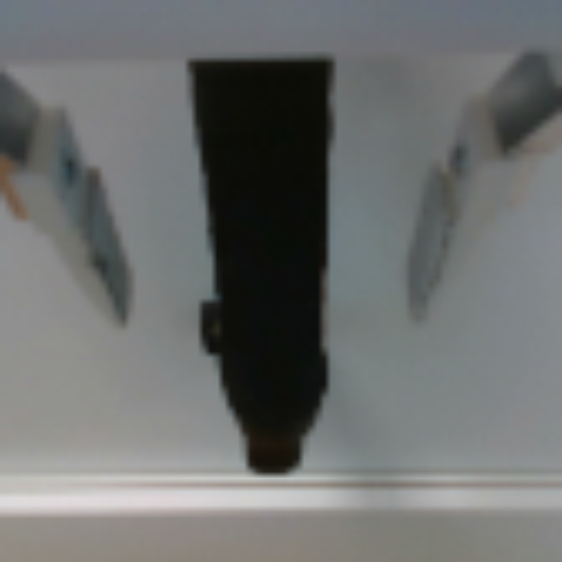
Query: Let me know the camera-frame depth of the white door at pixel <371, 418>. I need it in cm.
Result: ~45.1 cm
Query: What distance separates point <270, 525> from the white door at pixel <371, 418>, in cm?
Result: ~10.3 cm
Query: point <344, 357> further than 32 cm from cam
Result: yep
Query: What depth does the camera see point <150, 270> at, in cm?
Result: ~36.7 cm
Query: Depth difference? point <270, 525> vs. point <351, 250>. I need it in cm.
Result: ~11.0 cm
